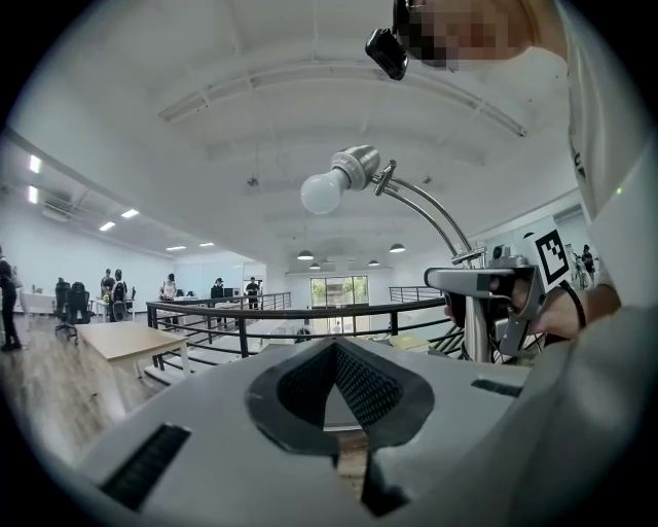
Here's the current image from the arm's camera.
Prompt: which is deeper the spot at pixel (312, 149) or the spot at pixel (284, 132)
[1] the spot at pixel (312, 149)
[2] the spot at pixel (284, 132)
Response: [1] the spot at pixel (312, 149)

Prompt: which is deeper the spot at pixel (279, 155) or the spot at pixel (338, 127)
[1] the spot at pixel (279, 155)
[2] the spot at pixel (338, 127)
Response: [1] the spot at pixel (279, 155)

Prompt: What's the camera's distance to the spot at pixel (297, 128)?
[1] 3.23 m
[2] 2.10 m
Response: [2] 2.10 m

Prompt: If I'm looking through this camera, how far away is the spot at pixel (203, 197)?
[1] 1.23 m
[2] 2.39 m
Response: [2] 2.39 m

